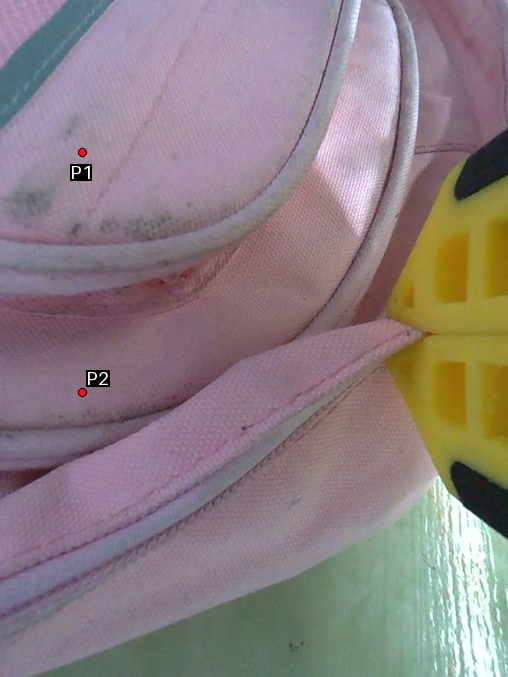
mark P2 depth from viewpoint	0.088 metres
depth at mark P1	0.086 metres
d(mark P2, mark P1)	0.050 metres
